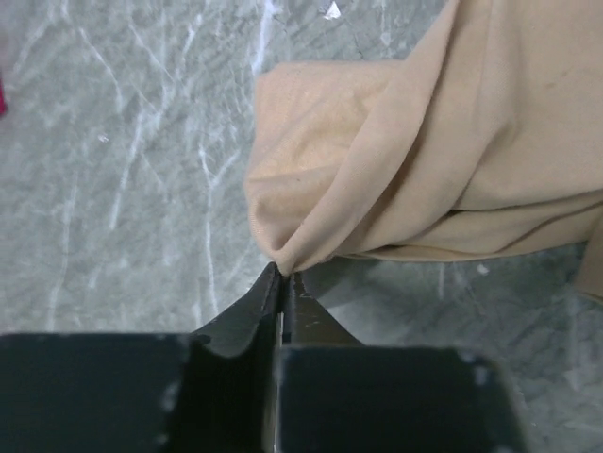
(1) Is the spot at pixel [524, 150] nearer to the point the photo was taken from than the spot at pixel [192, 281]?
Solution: yep
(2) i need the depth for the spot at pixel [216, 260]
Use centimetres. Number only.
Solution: 22.0
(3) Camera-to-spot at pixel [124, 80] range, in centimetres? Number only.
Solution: 25.8
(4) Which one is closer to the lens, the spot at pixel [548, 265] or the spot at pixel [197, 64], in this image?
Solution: spot at pixel [548, 265]
